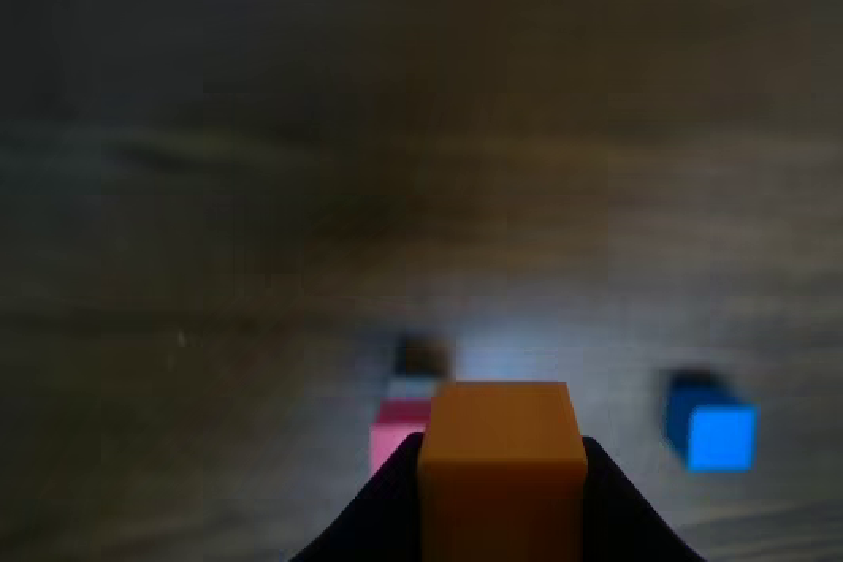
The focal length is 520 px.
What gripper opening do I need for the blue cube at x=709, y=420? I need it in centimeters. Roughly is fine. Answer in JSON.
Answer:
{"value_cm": 3}
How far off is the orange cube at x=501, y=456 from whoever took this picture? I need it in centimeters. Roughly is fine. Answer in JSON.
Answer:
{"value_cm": 8}
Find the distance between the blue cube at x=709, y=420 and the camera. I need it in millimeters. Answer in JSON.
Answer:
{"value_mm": 202}
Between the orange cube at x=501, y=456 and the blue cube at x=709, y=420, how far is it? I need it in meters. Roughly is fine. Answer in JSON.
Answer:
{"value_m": 0.15}
